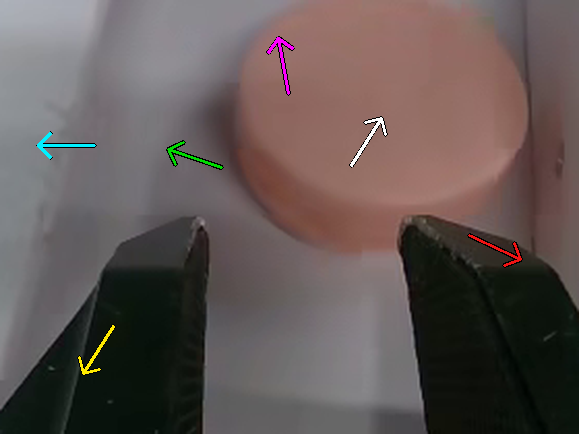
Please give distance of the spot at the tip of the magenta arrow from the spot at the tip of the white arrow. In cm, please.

2.7 centimeters.

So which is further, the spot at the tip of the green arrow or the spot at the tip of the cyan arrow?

The spot at the tip of the green arrow.

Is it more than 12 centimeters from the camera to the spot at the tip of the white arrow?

Yes.

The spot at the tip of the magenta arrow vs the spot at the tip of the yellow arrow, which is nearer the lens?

The spot at the tip of the yellow arrow.

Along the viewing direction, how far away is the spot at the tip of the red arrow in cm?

8.0 centimeters.

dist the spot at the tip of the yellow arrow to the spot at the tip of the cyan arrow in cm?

6.3 centimeters.

